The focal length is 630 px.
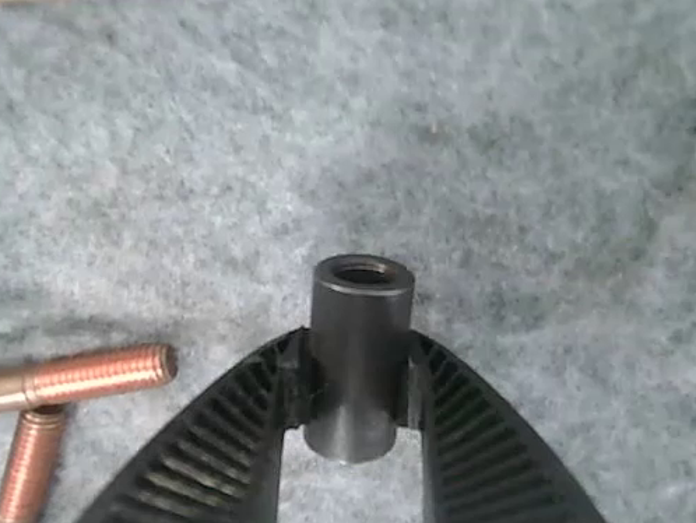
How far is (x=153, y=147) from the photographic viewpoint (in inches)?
5.20

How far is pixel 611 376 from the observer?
0.132m

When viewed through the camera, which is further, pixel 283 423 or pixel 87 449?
pixel 87 449

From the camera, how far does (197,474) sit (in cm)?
9.0

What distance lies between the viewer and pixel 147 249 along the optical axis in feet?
0.453

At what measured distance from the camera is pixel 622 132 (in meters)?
0.120

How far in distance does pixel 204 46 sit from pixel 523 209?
7.1 centimetres

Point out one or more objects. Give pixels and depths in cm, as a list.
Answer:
- bolts [56,383]: 13.9 cm

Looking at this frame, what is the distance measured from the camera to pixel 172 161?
132mm

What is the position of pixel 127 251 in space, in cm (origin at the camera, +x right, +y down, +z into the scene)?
(-4.7, -0.2, 13.9)

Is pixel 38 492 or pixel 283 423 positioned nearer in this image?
pixel 283 423

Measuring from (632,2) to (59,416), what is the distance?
0.480ft

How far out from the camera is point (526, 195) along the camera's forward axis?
125 mm

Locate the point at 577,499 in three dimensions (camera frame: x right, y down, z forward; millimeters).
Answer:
(31, 32, 83)

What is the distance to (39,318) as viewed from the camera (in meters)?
0.145

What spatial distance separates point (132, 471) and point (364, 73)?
0.080m

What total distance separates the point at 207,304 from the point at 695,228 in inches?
4.05
